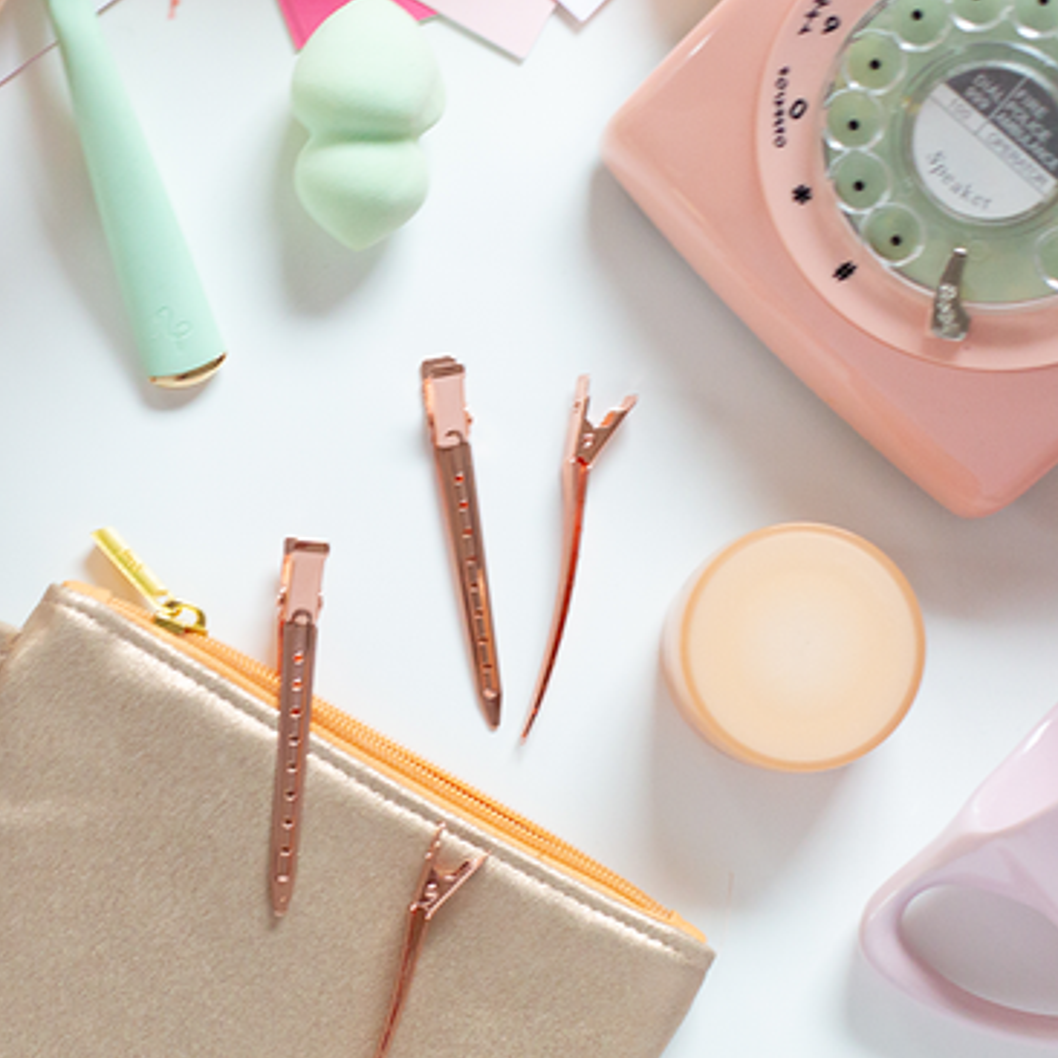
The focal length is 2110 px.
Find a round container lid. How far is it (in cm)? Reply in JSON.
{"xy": [796, 648], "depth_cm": 49.4}
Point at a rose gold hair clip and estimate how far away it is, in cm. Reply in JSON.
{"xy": [293, 703], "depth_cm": 48.8}
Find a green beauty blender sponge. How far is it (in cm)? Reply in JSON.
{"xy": [365, 119], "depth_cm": 48.4}
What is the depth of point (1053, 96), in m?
0.48
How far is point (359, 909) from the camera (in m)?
0.49
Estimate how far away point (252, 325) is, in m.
0.51
